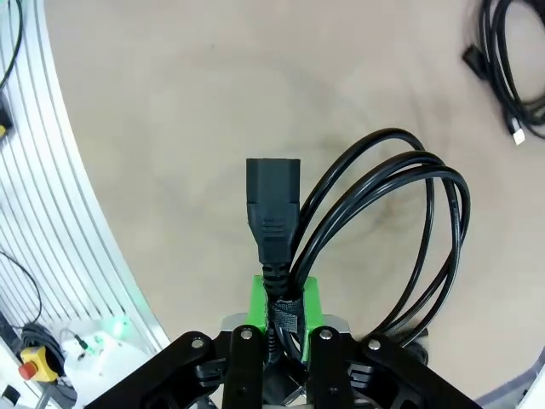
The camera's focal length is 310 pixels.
From where the picture was taken, point (493, 148) is about 24 cm away.
Point (113, 70) appears at a camera distance of 21 cm.
Along the camera's viewing axis, point (193, 352) is 9 cm out.
Measured from the camera, point (87, 140) is 23 cm away.
The depth of point (169, 216) is 26 cm.
Relative to the camera, point (196, 285) sits at a depth of 28 cm.
Point (87, 140) and point (493, 148) are 37 cm apart.
The range from the camera to point (142, 132) is 23 cm.
